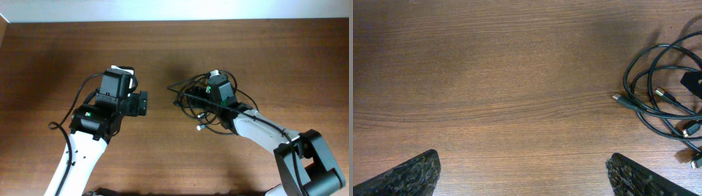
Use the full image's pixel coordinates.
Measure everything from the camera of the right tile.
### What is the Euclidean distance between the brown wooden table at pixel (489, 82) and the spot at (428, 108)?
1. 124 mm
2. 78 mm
1

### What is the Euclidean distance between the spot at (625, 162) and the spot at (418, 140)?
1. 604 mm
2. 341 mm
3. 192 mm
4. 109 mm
2

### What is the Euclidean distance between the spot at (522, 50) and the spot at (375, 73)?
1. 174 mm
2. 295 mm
2

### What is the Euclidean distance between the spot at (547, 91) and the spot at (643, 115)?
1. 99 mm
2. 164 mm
2

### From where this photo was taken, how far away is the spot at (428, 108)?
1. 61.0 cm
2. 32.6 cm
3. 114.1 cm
2

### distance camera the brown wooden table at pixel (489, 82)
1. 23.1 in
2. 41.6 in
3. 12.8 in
3

